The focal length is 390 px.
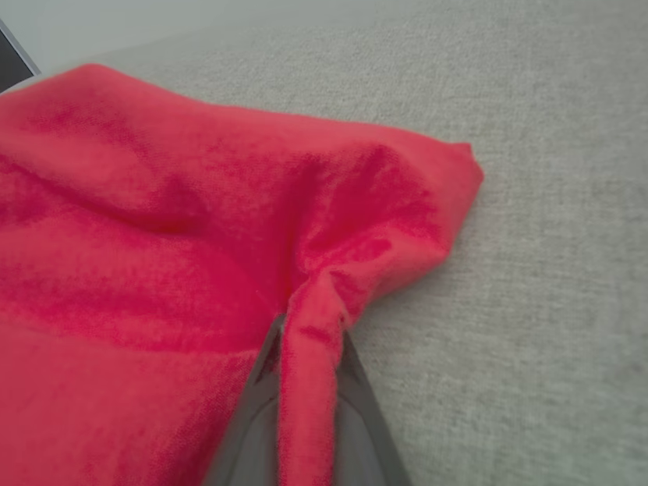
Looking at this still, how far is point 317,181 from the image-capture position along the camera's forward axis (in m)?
0.092

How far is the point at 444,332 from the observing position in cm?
8.8

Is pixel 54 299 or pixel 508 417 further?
pixel 54 299

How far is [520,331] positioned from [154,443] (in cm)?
8.2

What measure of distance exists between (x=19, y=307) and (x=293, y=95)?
139 millimetres

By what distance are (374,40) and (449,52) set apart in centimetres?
4.5

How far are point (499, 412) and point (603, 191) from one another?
0.066 m

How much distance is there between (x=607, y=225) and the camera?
9.6 cm

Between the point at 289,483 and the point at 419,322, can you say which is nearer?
the point at 289,483

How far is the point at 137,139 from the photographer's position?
0.100 m

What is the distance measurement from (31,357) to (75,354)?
0.49 inches

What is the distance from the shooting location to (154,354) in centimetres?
8.8

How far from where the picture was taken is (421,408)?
3.11 inches

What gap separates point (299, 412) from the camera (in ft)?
0.214

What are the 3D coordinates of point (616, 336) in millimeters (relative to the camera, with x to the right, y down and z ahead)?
(59, 19, 79)

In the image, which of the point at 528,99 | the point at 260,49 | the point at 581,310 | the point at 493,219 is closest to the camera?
the point at 581,310

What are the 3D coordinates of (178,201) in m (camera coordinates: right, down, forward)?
(-0.038, -0.011, 0.099)

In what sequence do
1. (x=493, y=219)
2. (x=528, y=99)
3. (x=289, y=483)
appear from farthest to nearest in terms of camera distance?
(x=528, y=99) > (x=493, y=219) > (x=289, y=483)

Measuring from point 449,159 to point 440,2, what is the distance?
0.508 feet

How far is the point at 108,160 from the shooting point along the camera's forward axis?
0.332 feet

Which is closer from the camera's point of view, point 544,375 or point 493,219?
point 544,375

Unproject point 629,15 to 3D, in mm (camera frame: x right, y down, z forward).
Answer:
(118, -88, 160)

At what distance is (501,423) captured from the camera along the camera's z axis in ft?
0.241
